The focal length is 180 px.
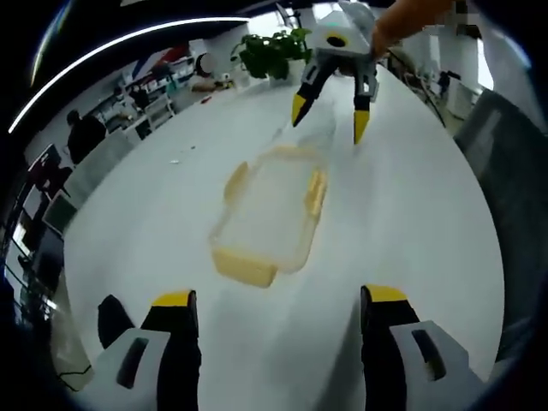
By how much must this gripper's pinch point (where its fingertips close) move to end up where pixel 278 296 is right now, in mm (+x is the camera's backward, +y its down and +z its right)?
(-17, 26, 3)

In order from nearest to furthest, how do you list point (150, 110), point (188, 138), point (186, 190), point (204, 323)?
point (204, 323), point (186, 190), point (188, 138), point (150, 110)

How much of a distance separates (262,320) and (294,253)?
0.226 feet

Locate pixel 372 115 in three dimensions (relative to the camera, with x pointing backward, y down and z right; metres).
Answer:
(-0.337, -0.207, 0.212)

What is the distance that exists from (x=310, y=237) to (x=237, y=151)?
21.8 cm

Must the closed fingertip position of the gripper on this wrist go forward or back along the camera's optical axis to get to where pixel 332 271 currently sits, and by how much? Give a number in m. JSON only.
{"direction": "forward", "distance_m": 0.022}

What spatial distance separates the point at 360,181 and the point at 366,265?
11.1 centimetres

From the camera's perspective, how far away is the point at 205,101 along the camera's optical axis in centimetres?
83.6

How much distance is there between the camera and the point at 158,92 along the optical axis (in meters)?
3.21

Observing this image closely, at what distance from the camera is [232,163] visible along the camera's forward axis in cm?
29.3

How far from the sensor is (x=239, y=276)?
157 mm

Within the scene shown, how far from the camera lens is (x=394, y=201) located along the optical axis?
0.18 meters

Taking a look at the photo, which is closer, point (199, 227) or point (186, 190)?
point (199, 227)

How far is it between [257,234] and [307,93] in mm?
204

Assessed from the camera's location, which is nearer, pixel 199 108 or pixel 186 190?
pixel 186 190

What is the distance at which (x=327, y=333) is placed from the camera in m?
0.11

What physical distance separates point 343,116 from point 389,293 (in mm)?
372

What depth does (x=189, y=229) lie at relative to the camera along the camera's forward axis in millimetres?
211

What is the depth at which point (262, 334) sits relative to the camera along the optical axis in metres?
0.12

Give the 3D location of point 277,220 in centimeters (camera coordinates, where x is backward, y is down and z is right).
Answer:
(-19.4, 1.5, -0.1)

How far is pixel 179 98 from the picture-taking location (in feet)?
5.80

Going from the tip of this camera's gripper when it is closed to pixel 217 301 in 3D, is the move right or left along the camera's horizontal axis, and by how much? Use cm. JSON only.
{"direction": "left", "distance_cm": 5.4}

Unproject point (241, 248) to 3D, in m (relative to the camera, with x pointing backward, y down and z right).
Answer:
(-0.179, 0.043, -0.037)

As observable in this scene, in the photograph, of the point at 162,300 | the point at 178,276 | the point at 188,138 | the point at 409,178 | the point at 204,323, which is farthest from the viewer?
the point at 188,138

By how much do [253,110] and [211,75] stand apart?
51.14 inches

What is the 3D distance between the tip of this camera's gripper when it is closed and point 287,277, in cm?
3.1
